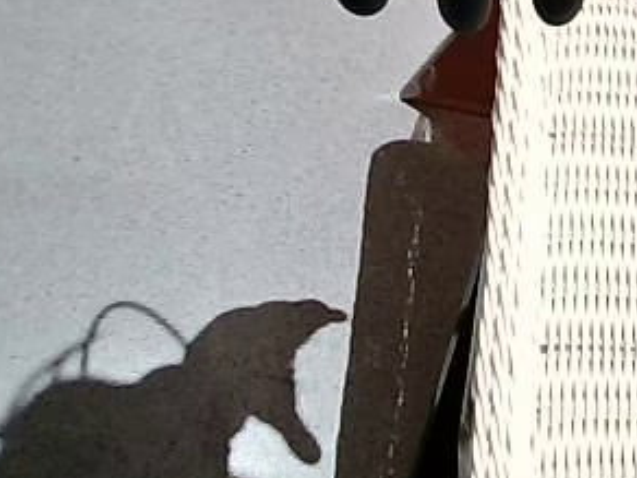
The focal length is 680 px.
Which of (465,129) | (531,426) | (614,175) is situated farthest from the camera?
(465,129)

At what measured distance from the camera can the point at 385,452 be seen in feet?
1.909

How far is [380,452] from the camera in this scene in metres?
0.582

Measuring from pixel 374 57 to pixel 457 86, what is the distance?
0.094 m

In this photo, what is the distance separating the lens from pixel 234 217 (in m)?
0.626

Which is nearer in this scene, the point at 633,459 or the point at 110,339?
the point at 633,459

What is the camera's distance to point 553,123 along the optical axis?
0.314 m

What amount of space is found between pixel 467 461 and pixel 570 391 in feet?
0.234

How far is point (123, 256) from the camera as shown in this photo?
596 mm

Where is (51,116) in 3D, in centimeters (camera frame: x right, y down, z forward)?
(-21.2, -10.2, 62.1)

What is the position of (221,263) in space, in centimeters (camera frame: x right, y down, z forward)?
(-7.8, 1.9, 61.0)

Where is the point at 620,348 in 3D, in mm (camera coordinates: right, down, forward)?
(132, 49, 284)

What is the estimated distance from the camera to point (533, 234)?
0.924 feet

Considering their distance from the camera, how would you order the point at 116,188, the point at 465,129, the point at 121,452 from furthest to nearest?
the point at 465,129 → the point at 116,188 → the point at 121,452

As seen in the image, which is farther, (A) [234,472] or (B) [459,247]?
(B) [459,247]

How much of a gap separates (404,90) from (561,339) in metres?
0.465

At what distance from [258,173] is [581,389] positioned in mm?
418

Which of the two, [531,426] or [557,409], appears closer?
[531,426]

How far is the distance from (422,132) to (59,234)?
1.094 feet

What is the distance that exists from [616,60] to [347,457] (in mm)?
387

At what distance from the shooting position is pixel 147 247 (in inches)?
23.72

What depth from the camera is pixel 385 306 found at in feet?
2.050

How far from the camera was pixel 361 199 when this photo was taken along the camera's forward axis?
2.146 feet
